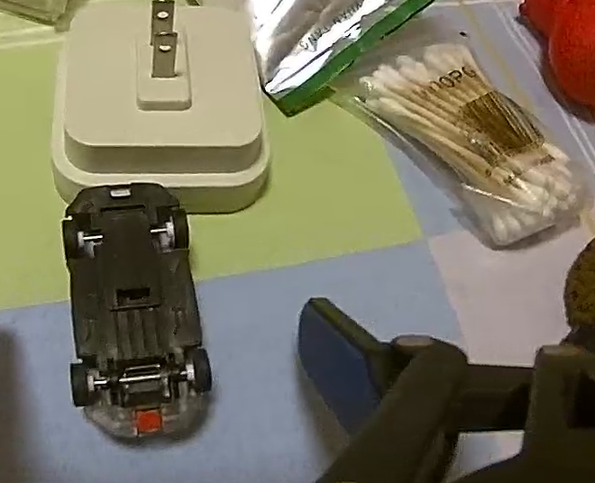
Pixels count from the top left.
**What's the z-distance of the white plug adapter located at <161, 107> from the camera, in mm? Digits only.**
179

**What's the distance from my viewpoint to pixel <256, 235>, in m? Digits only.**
0.201

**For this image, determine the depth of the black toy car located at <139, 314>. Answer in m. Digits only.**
0.160

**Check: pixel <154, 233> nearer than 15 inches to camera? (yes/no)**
yes

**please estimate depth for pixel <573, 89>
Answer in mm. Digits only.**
246

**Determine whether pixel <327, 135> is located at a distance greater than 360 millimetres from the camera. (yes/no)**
no

